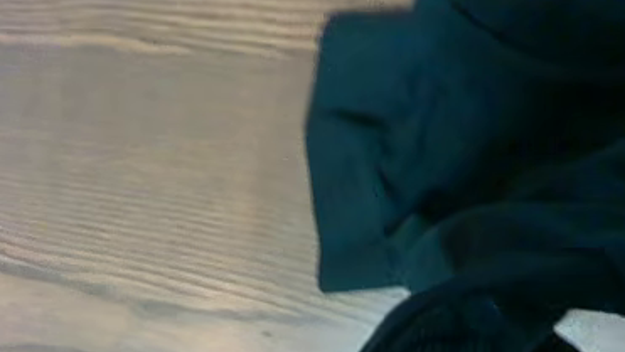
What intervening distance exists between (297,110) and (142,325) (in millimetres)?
201

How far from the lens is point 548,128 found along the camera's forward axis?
1.057 feet

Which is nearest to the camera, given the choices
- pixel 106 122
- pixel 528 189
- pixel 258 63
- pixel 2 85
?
pixel 528 189

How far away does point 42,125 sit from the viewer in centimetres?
48.6

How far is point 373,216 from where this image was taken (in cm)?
36.0

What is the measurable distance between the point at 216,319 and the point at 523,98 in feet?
0.858

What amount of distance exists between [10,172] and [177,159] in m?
0.161

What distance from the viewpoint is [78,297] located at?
45.1 cm

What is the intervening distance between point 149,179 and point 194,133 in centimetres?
5.1

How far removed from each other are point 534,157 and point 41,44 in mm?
409

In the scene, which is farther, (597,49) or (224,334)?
(224,334)

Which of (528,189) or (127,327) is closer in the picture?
(528,189)

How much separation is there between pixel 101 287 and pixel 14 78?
0.197 metres

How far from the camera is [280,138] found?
401mm

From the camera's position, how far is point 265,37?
1.365ft

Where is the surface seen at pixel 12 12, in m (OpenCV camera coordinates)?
(-0.250, -0.136, 0.513)

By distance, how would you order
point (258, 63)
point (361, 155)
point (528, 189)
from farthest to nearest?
point (258, 63) > point (361, 155) > point (528, 189)

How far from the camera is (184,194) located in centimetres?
42.6

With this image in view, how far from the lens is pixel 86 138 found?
467 millimetres

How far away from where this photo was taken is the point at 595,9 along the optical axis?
32.1 centimetres

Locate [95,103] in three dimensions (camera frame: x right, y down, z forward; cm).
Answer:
(-17.0, -5.6, 46.8)

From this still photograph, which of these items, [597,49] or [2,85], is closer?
[597,49]

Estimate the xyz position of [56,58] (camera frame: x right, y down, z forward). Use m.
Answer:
(-0.206, -0.095, 0.489)
